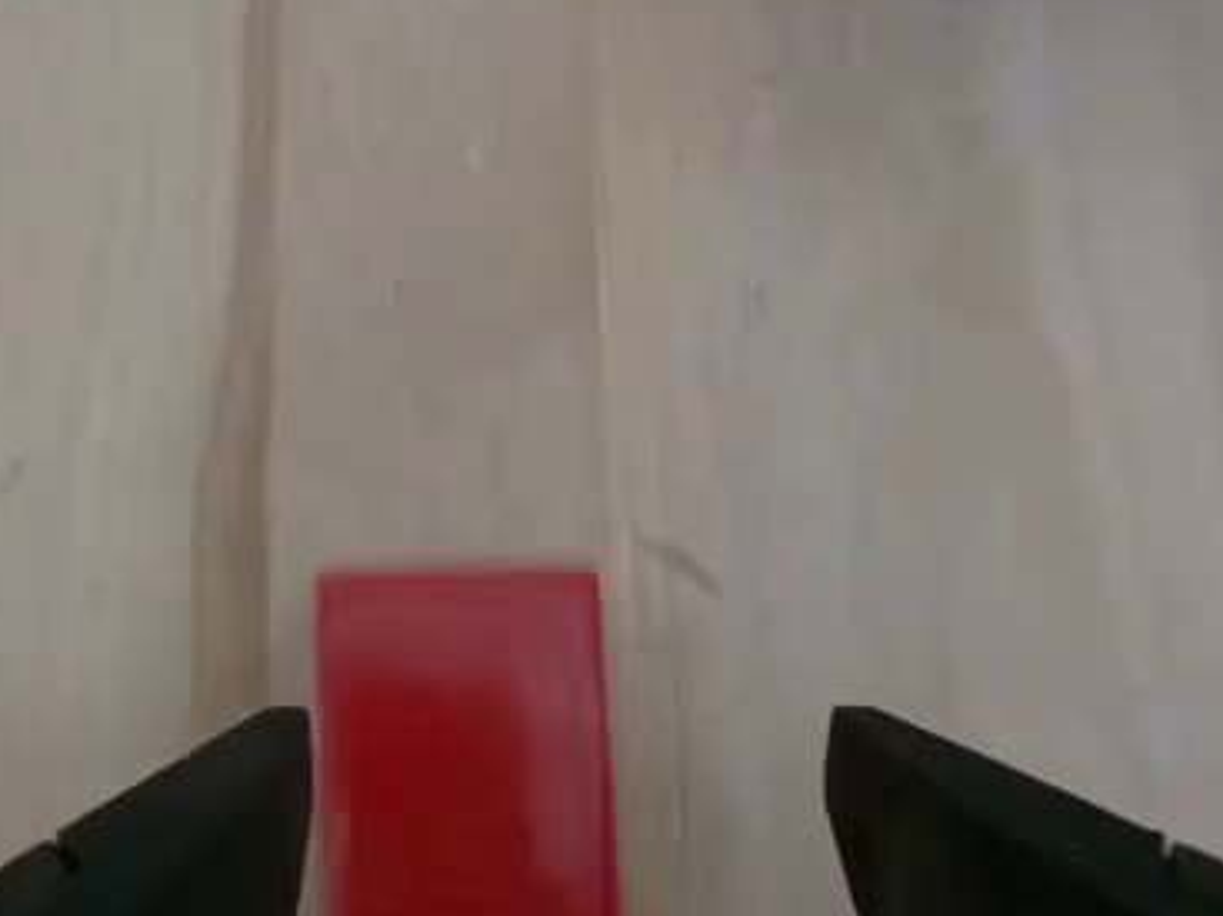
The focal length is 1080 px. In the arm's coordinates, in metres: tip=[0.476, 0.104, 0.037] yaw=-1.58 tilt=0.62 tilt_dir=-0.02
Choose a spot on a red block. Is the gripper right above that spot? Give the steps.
Red block: pixel (464, 834)
Where the gripper would land: (553, 758)
Error right in the image ≈ -0.010 m
Error up in the image ≈ -0.008 m
Image right, in the arm's axes = (cos(yaw), sin(yaw)) = (cos(-1.58), sin(-1.58)) = (-0.009, -1.000)
Image up, in the arm's axes = (-sin(yaw), cos(yaw)) = (1.000, -0.009)
Move = error right × image right + error up × image up = -0.010 × (-0.009, -1.000) + (-0.008) × (1.000, -0.009) = (-0.008, 0.010) m
Goal = tip + move = (0.476, 0.104) + (-0.008, 0.010) = (0.468, 0.114) m
Distance to move = √((-0.008)² + 0.010²) = 0.013 m
Lined up (within 0.02 m)? 0.013 < 0.02, so yes
